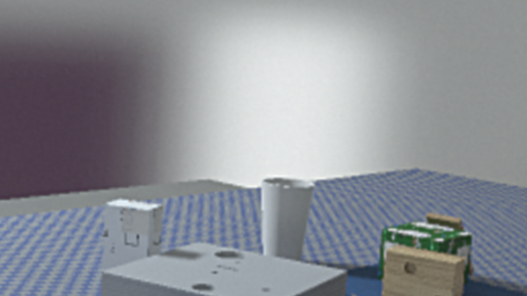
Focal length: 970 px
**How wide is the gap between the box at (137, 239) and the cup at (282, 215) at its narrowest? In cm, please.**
14

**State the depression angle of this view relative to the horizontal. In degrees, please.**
7

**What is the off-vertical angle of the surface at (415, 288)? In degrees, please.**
0

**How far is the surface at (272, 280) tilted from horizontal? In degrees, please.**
0

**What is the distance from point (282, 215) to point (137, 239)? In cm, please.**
19

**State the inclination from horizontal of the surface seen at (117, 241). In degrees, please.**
90

